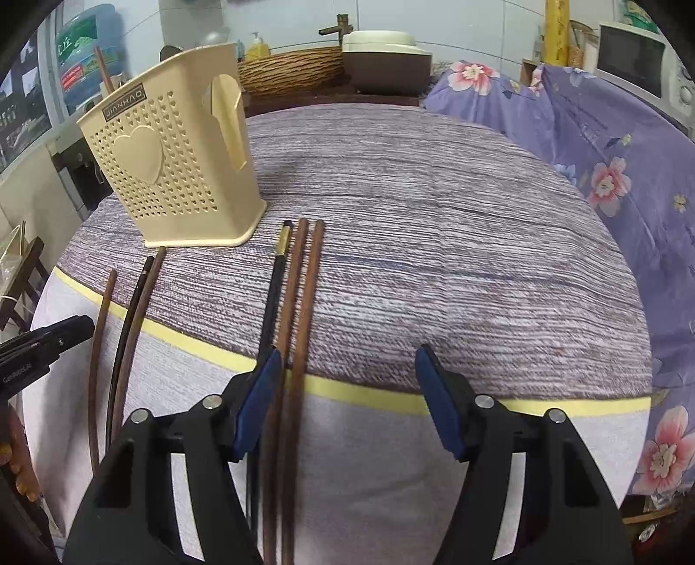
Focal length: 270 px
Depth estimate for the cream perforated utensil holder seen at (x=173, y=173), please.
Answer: 15 cm
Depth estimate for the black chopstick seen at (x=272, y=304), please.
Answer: 16 cm
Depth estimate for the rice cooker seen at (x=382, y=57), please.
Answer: 46 cm
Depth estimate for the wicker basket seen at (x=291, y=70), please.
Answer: 56 cm
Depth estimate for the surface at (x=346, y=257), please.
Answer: 19 cm
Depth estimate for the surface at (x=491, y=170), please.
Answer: 27 cm
